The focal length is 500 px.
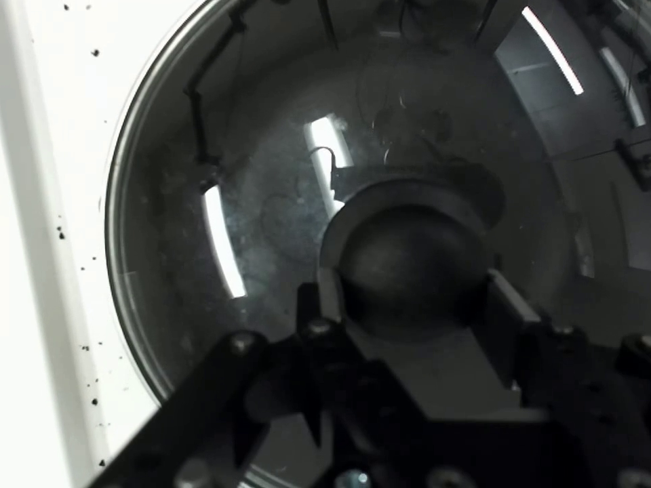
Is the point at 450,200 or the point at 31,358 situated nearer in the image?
the point at 450,200

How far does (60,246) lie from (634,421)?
0.354m

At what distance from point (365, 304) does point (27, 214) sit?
276 millimetres

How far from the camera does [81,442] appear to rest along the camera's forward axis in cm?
35.6

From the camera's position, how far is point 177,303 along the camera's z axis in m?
0.238

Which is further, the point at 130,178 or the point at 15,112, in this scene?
the point at 15,112

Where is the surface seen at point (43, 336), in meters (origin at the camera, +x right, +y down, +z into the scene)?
(-0.192, 0.063, 0.334)

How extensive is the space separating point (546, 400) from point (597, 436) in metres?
0.018

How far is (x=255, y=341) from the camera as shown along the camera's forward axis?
118 millimetres

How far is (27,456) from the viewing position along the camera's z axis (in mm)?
374

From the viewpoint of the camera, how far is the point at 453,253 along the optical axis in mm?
160

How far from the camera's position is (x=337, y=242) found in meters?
0.172

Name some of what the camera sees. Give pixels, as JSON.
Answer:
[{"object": "glass lid", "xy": [272, 236]}]

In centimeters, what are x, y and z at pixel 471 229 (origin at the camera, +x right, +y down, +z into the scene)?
(5.0, -0.5, 17.1)

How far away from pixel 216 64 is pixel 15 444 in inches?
13.09

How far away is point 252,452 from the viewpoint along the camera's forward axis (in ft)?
0.383

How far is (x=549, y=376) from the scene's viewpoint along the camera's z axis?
0.341ft

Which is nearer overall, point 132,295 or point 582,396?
point 582,396
